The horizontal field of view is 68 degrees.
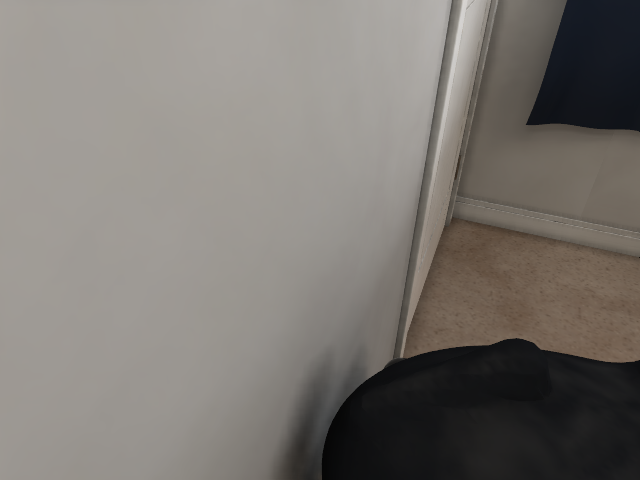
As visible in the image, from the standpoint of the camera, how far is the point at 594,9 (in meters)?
1.250

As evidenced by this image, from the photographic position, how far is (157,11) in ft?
0.456

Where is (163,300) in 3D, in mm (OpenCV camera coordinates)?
(-58, 22, 176)

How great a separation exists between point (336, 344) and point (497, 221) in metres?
1.453

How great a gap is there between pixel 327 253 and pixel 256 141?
167mm

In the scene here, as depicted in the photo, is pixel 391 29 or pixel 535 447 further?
pixel 391 29

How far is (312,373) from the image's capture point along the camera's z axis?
41.3cm

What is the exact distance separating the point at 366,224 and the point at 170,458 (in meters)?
0.312

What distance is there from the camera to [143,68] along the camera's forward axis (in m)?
0.139

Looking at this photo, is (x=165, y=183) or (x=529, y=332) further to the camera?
(x=529, y=332)

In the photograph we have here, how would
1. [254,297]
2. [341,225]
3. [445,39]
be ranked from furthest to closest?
[445,39]
[341,225]
[254,297]

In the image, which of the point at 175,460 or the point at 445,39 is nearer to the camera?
the point at 175,460

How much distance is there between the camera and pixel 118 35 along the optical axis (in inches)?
5.03

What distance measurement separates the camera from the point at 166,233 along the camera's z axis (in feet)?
0.552

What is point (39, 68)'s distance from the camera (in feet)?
0.356

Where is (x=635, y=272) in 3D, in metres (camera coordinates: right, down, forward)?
(1.046, 0.108, 1.573)

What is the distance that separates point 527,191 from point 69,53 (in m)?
1.760

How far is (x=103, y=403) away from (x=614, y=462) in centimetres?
30.9

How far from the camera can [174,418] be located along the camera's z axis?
0.205 m

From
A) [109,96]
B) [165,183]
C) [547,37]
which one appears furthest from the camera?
[547,37]

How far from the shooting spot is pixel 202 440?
23.6 centimetres

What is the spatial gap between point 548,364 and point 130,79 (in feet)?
1.201

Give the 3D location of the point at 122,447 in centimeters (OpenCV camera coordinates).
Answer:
(-7.2, 7.6, 17.4)
